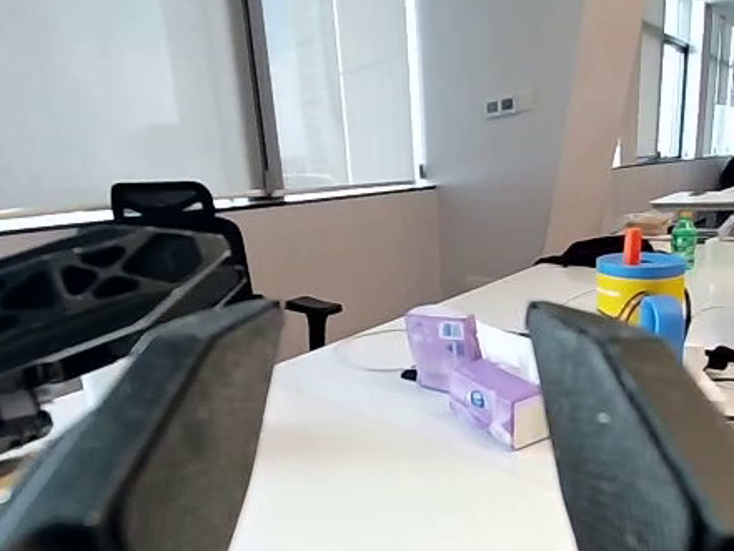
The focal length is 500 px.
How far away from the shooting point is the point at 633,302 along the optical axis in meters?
0.482

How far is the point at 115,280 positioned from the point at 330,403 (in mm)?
518

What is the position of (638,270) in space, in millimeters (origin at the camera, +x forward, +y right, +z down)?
(479, 263, -5)

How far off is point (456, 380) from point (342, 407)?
15.0cm

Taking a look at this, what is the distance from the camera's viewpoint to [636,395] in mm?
59

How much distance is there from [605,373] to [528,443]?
18.94 inches

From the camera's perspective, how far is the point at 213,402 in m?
0.069

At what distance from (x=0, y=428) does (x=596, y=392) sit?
0.468ft

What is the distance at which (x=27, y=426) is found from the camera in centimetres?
13.5

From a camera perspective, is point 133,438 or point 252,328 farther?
point 252,328

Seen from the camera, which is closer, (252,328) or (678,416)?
(678,416)

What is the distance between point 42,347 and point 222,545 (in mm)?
89

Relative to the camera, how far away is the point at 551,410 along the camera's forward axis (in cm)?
8.4

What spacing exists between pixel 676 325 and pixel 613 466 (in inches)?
18.90

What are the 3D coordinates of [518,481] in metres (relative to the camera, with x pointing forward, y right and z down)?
(0.444, 0.137, 0.187)

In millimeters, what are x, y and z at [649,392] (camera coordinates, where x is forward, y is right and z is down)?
(60, 35, 14)

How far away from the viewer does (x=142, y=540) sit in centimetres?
5.4

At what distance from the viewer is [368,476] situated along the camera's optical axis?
1.566 ft

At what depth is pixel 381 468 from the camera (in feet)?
1.599

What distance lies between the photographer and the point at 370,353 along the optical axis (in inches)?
30.78
